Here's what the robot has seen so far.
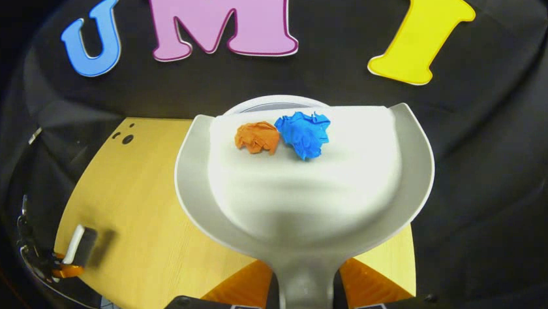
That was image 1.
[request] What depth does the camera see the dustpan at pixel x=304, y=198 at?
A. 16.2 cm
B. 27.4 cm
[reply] A
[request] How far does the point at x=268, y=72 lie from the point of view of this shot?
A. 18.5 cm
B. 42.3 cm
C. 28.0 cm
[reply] B
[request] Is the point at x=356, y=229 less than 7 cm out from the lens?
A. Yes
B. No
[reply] B
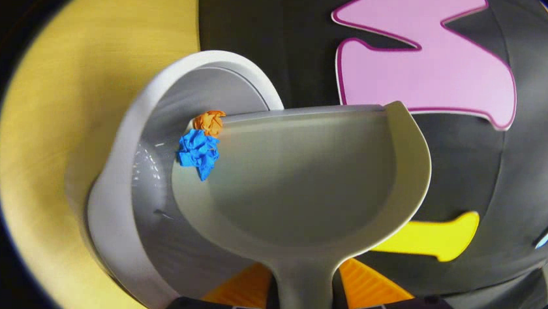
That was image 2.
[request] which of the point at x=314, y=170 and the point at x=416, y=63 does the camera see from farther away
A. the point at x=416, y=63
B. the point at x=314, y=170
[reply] A
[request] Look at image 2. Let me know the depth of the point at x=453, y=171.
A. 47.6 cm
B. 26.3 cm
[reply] B
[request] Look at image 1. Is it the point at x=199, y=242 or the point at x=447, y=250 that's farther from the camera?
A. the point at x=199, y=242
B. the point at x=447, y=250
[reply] B
